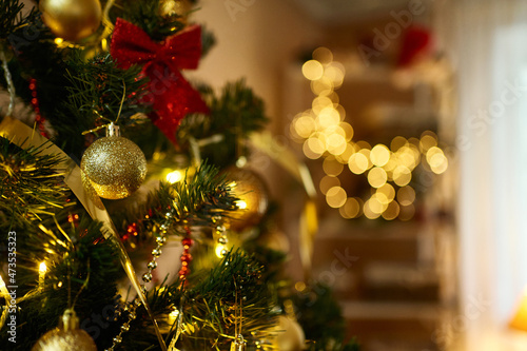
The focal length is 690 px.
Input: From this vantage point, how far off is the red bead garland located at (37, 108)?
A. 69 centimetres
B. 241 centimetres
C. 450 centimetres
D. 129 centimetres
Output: A.
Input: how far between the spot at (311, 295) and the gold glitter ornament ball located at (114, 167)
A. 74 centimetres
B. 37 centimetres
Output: B.
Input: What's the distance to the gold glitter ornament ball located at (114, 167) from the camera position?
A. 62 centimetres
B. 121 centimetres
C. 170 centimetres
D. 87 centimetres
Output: A.
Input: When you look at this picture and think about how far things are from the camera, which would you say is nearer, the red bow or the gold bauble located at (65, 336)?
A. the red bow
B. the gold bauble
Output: B.
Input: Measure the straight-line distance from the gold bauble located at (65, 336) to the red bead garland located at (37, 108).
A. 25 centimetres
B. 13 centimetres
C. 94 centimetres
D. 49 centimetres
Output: A.
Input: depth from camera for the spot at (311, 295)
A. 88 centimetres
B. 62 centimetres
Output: A.
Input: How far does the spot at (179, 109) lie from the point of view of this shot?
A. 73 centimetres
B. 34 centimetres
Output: A.
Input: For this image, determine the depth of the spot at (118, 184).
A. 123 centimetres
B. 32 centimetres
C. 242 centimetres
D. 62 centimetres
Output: D.
